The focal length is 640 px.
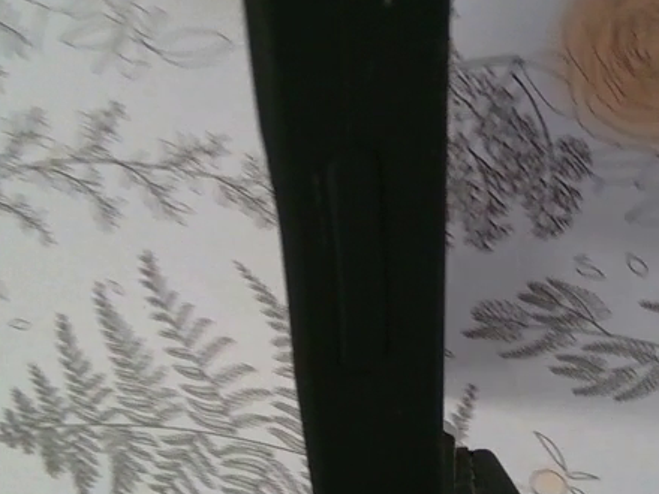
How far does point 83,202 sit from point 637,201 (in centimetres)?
14.6

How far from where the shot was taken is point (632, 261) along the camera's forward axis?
0.443ft

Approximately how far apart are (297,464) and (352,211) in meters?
0.150

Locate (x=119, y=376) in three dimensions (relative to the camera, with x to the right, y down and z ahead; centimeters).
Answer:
(-6.1, 3.8, 19.6)

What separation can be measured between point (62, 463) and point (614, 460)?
0.166 m

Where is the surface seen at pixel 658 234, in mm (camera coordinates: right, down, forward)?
(71, -3, 132)

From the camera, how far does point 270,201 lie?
167mm

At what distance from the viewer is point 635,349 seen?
13.8 centimetres

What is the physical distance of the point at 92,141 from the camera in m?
0.185

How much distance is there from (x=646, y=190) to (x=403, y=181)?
0.111 m

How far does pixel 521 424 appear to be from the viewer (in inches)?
5.95

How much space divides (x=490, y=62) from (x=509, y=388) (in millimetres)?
76

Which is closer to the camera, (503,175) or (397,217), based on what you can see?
(397,217)

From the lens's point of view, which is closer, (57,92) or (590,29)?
(590,29)

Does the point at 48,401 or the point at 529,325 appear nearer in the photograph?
the point at 529,325

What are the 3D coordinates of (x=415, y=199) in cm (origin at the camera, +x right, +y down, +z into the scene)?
(0.6, -0.3, 4.2)

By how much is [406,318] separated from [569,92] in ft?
0.353

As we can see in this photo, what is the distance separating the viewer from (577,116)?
5.30 inches

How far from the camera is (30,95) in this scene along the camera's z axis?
0.190 metres

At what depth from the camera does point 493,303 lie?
0.488ft

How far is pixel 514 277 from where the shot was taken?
0.146 metres

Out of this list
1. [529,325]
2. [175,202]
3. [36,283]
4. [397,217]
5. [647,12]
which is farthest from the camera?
[36,283]

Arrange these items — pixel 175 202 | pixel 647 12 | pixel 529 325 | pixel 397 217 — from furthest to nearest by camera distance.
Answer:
pixel 175 202 → pixel 529 325 → pixel 647 12 → pixel 397 217
